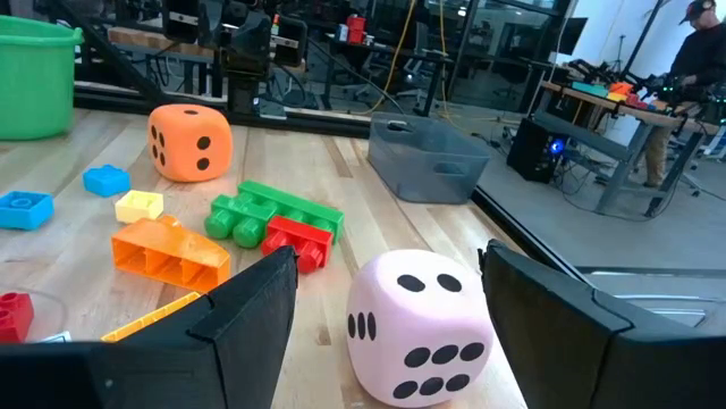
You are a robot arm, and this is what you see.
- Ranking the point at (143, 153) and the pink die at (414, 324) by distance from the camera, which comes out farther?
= point at (143, 153)
